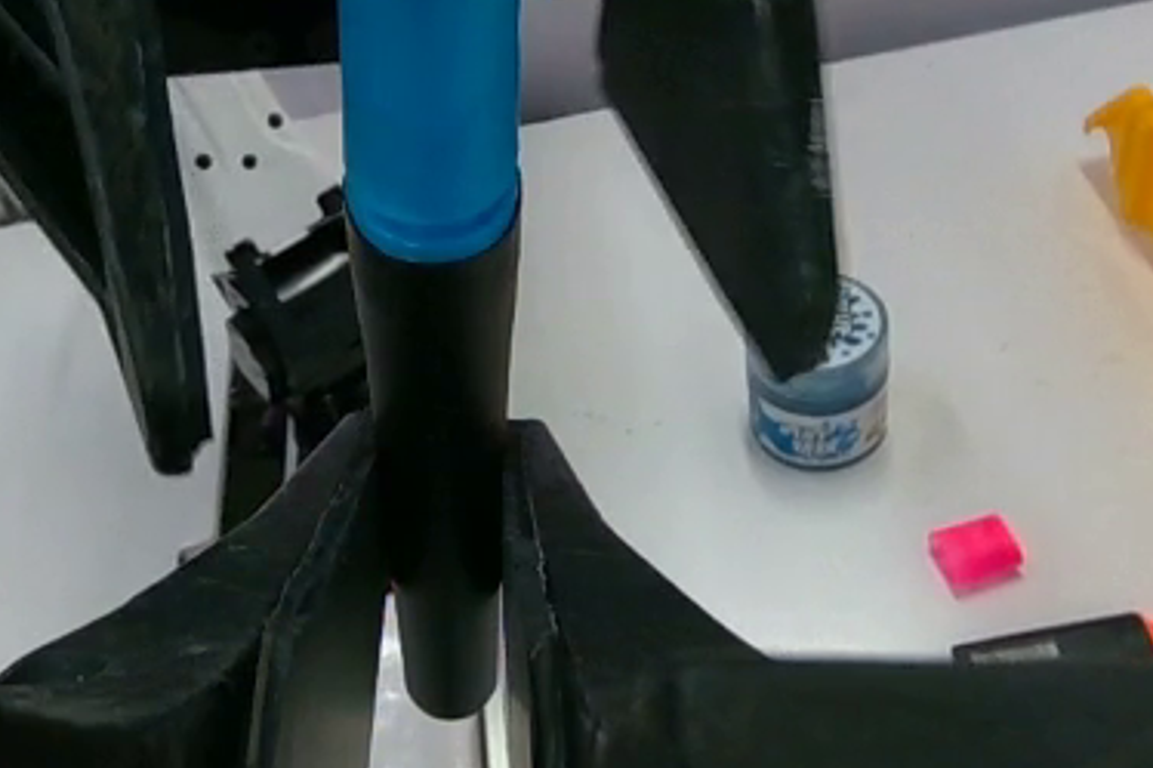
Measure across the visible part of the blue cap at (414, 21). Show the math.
Real size ~ 1.5 cm
Edges: (340, 21), (516, 21)
Apparent size = 516 - 340 = 176 px
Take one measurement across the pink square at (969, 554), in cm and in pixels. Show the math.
Real size ~ 3.4 cm
Edges: (938, 565), (1014, 540)
Apparent size = sqrt((1014 - 938)**2 + (565 - 540)**2) = 80 px
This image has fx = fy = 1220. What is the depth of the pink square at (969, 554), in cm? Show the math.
Distance from the camera = focal length * real size / apparent size = 1220 * 3.4 / 80 = 51.9 cm
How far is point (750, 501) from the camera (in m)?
0.566
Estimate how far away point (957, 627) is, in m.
0.501
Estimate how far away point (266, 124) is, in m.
0.519
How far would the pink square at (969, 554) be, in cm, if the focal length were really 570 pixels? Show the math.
Distance from the camera = focal length * real size / apparent size = 570 * 3.4 / 80 = 24.2 cm
